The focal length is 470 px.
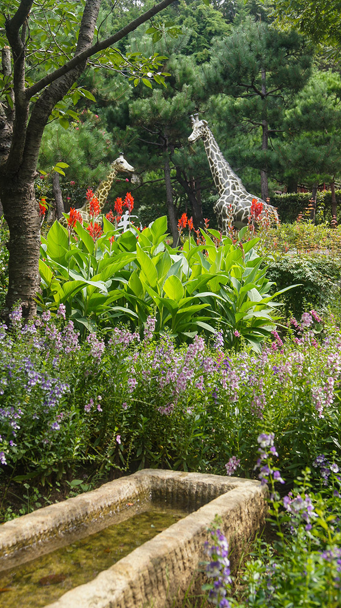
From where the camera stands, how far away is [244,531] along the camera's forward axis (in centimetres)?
182

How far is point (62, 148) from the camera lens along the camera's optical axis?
12.1m

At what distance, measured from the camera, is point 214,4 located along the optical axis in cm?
3425

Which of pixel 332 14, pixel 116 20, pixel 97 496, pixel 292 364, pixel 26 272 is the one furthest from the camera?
pixel 116 20

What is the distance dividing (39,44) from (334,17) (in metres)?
9.33

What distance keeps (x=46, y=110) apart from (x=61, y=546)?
254 centimetres

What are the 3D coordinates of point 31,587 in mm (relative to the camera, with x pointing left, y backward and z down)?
(440, -1491, 895)

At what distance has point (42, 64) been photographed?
4162 millimetres

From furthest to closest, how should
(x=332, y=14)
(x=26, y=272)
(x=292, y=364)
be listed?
1. (x=332, y=14)
2. (x=26, y=272)
3. (x=292, y=364)

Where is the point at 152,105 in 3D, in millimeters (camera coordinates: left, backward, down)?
(681, -17517, -7438)

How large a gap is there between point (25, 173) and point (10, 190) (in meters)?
0.15

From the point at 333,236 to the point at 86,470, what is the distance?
7891mm

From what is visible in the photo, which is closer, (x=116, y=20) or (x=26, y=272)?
(x=26, y=272)

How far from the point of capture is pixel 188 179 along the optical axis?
19.6 meters

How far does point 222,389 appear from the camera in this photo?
2461 millimetres

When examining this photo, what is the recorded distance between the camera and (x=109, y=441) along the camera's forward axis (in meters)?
2.48

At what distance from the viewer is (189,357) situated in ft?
8.18

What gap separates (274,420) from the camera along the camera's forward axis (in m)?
2.31

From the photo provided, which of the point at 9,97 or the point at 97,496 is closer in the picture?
the point at 97,496

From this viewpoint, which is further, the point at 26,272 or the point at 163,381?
the point at 26,272

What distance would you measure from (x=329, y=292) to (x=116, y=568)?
18.4 feet

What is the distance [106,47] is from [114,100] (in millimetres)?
15682

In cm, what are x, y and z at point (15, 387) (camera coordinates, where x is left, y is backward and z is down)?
(71, -216, 38)
